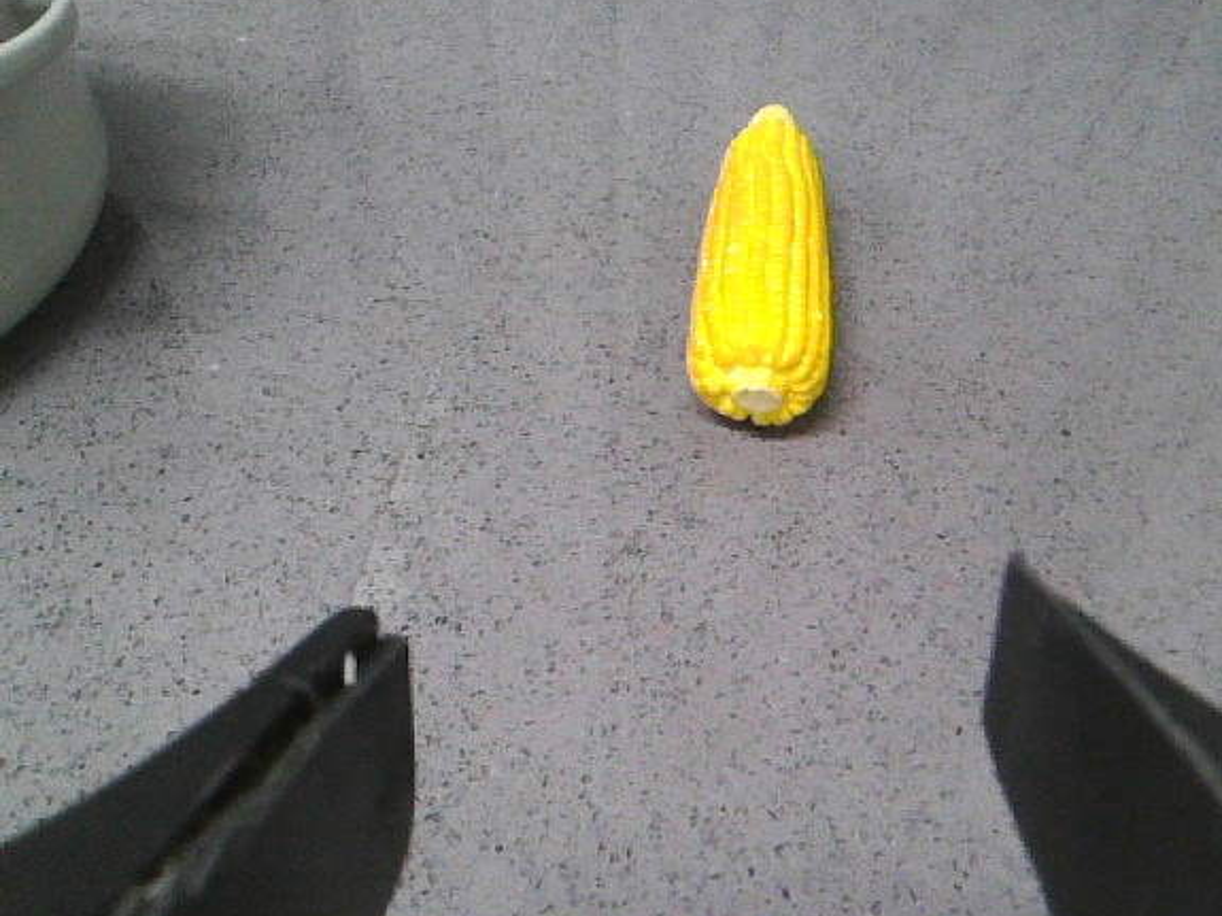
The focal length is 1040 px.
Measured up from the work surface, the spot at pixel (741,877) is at zero millimetres.
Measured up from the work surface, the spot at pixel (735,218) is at forty-two millimetres.
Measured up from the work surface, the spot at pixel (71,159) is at fifty-three millimetres.
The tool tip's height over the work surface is one hundred eighty-two millimetres.
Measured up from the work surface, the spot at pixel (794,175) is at forty-two millimetres.
